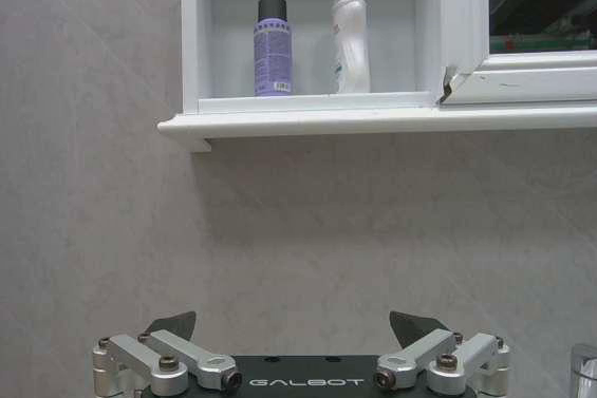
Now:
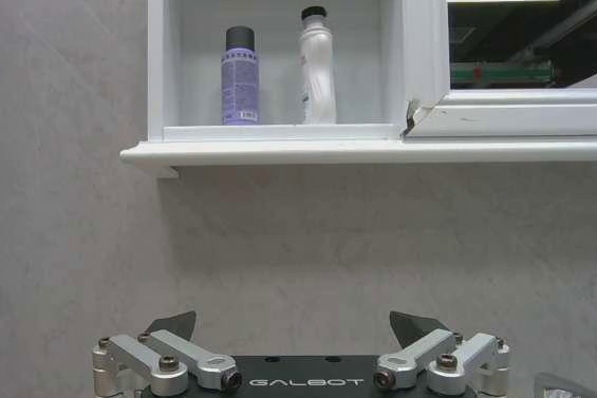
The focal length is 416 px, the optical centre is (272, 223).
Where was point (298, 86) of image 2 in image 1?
[331, 55]
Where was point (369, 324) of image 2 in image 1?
[402, 295]
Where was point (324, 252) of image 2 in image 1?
[357, 224]
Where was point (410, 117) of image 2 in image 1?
[447, 84]
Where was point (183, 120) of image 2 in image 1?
[216, 93]
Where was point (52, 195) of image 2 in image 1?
[90, 171]
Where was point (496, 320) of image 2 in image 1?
[531, 293]
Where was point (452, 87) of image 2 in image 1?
[491, 52]
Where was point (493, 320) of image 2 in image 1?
[529, 293]
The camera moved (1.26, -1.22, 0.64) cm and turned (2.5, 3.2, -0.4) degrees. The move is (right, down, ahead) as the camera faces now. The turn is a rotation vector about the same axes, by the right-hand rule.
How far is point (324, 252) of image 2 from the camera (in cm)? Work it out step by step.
Same point in image 1: (357, 224)
Lens distortion: small
With the camera's turn undone = (357, 224) rotated by (-2.5, -3.2, 0.4) degrees = (333, 243)
Disparity in x = 333 - 324 = 9 px, too small to triangulate
Estimated depth: about 54.5 cm
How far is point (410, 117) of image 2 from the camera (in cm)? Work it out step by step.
Same point in image 1: (447, 84)
Lens distortion: small
With the camera's turn undone = (447, 84) rotated by (-2.5, -3.2, 0.4) degrees = (419, 108)
Disparity in x = 419 - 410 = 9 px, too small to triangulate
Estimated depth: about 43.2 cm
